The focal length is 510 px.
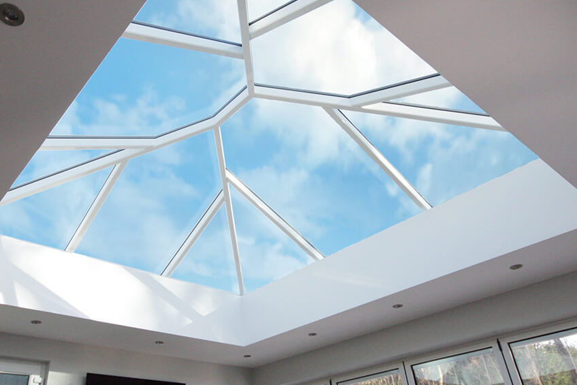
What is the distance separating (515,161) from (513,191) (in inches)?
10.7

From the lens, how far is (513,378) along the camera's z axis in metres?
5.40

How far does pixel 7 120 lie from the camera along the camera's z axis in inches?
97.1

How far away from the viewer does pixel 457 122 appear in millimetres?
4250

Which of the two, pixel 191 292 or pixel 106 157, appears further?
pixel 191 292

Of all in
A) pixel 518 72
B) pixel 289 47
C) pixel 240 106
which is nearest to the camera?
pixel 518 72

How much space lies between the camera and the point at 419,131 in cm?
454

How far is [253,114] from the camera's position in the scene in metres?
4.80

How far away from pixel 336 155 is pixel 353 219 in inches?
35.4

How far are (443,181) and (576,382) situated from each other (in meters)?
2.20

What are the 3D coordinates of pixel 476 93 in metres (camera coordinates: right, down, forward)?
(0.97, -0.52, 2.78)

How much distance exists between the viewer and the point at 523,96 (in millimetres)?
2808

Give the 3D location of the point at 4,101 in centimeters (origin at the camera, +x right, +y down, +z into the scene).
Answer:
(-139, -45, 233)

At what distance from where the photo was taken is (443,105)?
13.9 feet

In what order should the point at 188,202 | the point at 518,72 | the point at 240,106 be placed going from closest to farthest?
1. the point at 518,72
2. the point at 240,106
3. the point at 188,202

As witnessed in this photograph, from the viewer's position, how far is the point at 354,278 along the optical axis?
554 cm

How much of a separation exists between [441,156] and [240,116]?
1867 mm

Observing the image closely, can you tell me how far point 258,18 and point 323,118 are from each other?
135cm

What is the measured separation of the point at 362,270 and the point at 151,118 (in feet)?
8.88

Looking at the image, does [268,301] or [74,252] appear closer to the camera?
[74,252]

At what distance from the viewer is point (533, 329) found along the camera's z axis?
5.40m

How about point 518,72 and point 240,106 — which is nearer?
point 518,72

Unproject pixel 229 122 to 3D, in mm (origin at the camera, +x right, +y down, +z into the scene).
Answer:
(-594, -690, 4907)
